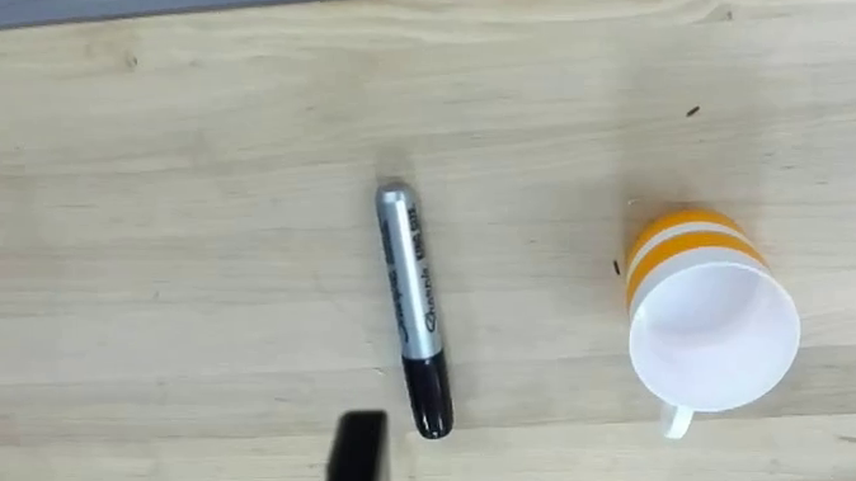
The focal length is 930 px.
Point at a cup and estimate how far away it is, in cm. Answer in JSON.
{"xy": [708, 300], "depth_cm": 40.2}
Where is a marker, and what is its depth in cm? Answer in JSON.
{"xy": [396, 198], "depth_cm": 45.7}
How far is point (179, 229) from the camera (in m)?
0.492
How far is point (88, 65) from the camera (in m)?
0.458
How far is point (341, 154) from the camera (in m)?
0.468
